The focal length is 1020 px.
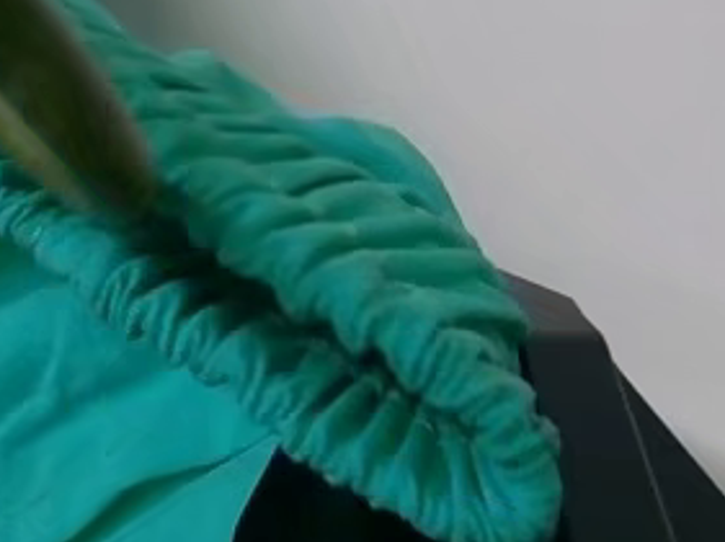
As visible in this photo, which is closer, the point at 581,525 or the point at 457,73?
the point at 581,525

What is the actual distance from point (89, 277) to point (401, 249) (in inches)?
0.81

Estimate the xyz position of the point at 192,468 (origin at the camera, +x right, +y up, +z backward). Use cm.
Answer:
(-1.8, -2.0, -10.7)

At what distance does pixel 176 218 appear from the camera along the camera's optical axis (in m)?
0.065

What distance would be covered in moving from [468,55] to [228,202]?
0.147m

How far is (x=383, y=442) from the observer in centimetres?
6.2

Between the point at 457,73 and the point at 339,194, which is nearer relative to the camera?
the point at 339,194

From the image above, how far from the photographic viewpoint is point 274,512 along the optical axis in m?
0.062

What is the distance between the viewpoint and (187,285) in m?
0.065

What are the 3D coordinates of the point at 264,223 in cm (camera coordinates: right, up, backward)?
(-0.6, 0.3, -6.4)

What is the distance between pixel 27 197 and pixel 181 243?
0.011 meters

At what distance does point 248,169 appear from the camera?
0.217 feet

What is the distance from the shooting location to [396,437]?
0.204ft

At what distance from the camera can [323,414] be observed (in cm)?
6.2

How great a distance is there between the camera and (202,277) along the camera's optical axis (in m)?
0.065

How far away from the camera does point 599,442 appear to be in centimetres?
6.5

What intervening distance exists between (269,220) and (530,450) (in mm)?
21

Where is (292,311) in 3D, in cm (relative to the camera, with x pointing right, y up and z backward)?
(-0.4, -0.2, -6.4)

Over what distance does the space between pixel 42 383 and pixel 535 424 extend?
0.067 metres

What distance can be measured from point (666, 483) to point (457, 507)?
14mm
